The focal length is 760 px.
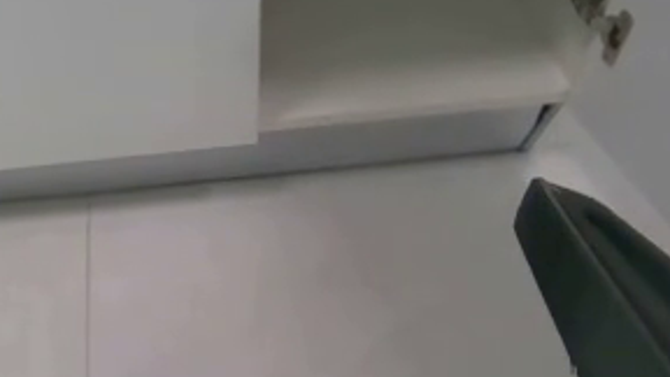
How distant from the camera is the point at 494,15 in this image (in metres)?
1.087

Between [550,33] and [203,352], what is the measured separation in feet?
1.878

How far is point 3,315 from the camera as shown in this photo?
32.73 inches

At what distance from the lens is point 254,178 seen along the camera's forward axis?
102.3cm

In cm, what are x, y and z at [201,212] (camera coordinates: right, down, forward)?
(-17.6, 3.2, 97.2)

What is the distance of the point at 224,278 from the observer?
90.8 centimetres

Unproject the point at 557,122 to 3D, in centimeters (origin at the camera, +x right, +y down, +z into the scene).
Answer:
(28.5, -8.5, 109.3)

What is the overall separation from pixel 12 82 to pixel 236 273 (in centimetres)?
34.3

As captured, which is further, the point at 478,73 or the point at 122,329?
the point at 478,73

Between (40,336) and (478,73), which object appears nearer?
(40,336)

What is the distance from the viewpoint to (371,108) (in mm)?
940

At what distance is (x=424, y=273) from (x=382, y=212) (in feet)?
0.342

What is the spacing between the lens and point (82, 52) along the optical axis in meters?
0.762

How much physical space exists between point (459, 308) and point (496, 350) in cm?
6.4

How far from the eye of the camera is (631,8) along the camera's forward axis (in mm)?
865

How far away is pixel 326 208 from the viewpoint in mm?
1004

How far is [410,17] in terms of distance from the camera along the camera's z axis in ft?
3.522

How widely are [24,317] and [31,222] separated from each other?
0.147m

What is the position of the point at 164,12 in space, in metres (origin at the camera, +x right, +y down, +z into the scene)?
(-0.173, -0.176, 0.755)

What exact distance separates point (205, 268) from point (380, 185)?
0.880 feet
